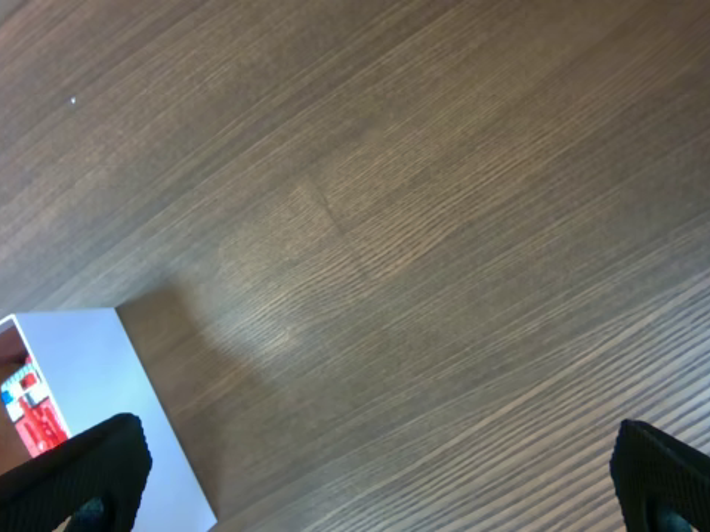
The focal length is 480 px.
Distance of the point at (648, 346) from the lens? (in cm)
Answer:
Close to 31.1 centimetres.
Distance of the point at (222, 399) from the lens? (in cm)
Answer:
Close to 37.8 centimetres.
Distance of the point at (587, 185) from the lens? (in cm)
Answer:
Close to 32.4 centimetres.
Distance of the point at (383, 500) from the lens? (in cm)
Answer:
Close to 34.7 centimetres.
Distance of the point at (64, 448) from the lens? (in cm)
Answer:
Close to 7.7 centimetres.
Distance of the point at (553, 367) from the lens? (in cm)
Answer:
Close to 32.4 centimetres.
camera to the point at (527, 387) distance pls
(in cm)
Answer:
Somewhere near 32.8 centimetres.
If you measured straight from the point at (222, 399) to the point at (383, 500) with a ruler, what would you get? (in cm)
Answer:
I get 14.3 centimetres.
